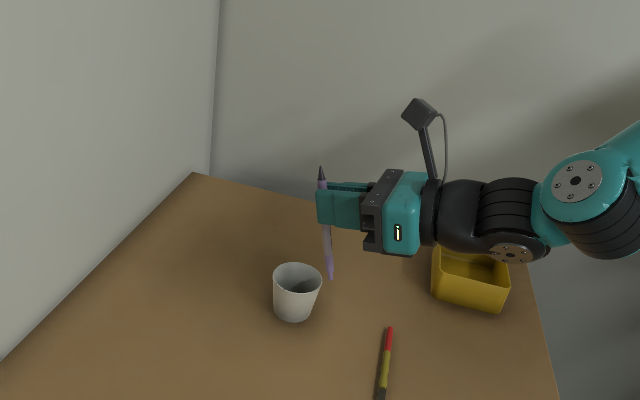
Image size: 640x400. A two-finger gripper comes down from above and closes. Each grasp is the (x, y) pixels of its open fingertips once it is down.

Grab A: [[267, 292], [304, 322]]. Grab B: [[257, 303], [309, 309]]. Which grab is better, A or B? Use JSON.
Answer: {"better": "A", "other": "finger_hits_object"}

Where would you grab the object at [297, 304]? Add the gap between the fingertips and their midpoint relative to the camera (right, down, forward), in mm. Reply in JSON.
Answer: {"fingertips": [[261, 302], [323, 311]], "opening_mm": 77, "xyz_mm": [-33, 132, 642]}

